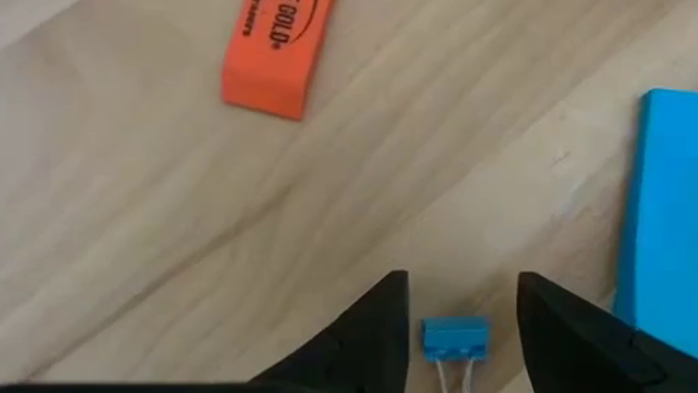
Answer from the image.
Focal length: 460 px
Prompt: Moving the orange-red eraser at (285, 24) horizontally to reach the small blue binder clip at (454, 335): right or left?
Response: right

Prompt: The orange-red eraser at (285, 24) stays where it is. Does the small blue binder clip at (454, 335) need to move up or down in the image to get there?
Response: up

